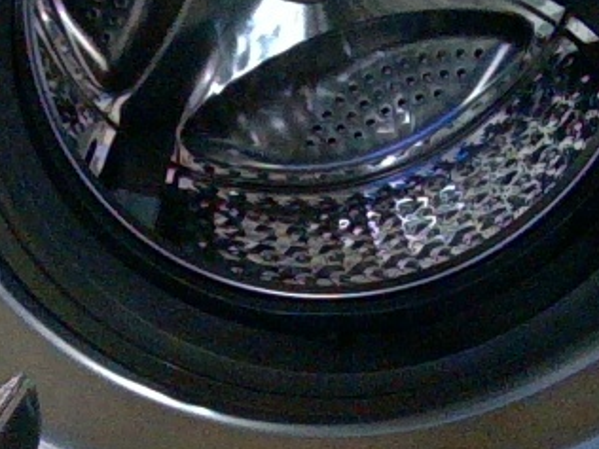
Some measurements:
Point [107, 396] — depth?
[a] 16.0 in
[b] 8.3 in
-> [a]
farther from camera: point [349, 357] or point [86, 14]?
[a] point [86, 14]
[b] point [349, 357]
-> [a]
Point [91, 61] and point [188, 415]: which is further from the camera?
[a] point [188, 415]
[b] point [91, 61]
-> [b]
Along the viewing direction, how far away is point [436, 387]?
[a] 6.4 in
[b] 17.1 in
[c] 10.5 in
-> [b]
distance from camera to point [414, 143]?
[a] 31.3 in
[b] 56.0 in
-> [a]
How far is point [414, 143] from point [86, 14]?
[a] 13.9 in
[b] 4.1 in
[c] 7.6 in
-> [a]
